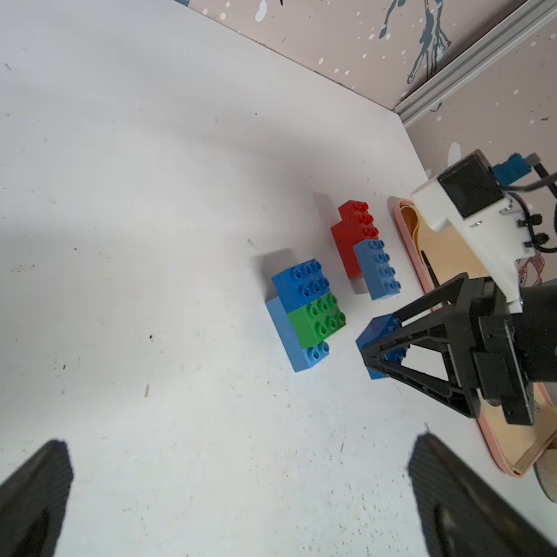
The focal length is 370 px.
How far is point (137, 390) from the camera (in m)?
0.238
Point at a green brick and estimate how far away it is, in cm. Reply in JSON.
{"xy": [317, 320], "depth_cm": 31.6}
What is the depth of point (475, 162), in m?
0.229
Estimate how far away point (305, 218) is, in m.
0.436
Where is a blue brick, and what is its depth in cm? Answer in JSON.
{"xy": [371, 256], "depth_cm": 41.5}
